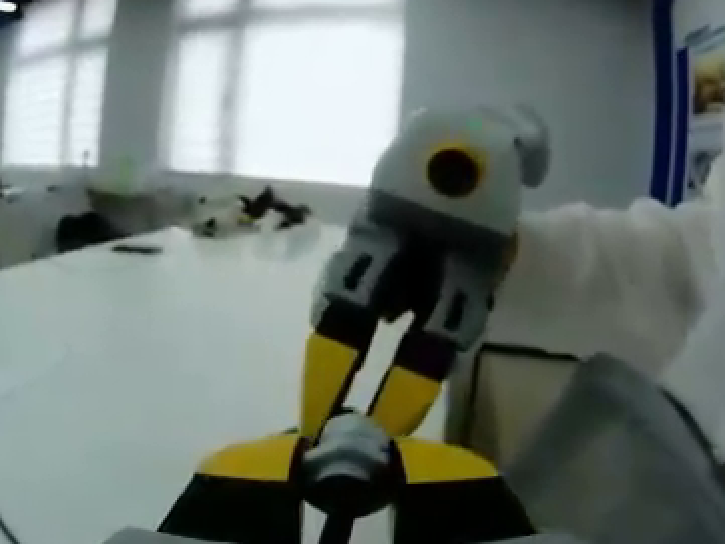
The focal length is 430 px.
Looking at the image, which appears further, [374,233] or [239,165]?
[239,165]

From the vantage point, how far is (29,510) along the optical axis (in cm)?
27.2

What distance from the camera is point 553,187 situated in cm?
213.2

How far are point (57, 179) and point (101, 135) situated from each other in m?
0.612

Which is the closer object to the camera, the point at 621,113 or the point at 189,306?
the point at 189,306

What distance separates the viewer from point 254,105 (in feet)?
7.606

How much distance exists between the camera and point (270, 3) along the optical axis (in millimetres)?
2148

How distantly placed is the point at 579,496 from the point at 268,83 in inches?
98.17

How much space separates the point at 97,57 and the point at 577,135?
3.254 metres

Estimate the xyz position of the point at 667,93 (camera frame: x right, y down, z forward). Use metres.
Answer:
(1.662, -0.924, 1.709)

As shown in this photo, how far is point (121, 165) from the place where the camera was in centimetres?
255.4

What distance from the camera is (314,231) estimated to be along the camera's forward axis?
1863 mm

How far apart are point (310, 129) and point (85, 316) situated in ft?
6.001

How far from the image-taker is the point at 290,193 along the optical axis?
2.412 m

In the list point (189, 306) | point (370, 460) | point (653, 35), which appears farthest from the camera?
point (653, 35)

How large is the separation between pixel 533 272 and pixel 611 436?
0.132 metres

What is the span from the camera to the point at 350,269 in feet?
0.653

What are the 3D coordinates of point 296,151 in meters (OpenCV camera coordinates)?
(-0.377, -0.688, 2.349)

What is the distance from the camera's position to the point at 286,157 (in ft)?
7.766

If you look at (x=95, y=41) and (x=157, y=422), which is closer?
(x=157, y=422)

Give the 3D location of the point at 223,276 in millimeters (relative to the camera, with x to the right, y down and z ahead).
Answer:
(-385, 13, 1143)

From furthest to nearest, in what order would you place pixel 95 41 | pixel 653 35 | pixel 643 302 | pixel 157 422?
pixel 95 41, pixel 653 35, pixel 157 422, pixel 643 302

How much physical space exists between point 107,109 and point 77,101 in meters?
0.362
